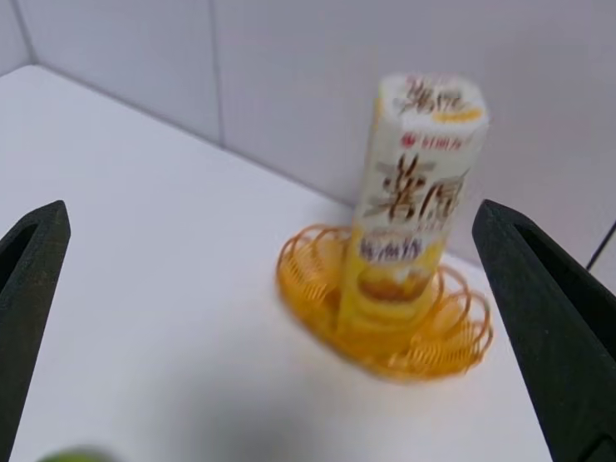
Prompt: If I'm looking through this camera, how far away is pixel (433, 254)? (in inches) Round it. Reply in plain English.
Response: Relative to the camera, pixel (433, 254) sits at a depth of 15 in.

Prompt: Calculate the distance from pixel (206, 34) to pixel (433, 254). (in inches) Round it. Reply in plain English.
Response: The real-world distance between pixel (206, 34) and pixel (433, 254) is approximately 14 in.

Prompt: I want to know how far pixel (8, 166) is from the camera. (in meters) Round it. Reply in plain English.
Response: The range from the camera to pixel (8, 166) is 0.63 m.

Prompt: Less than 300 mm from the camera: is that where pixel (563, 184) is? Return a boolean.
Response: false

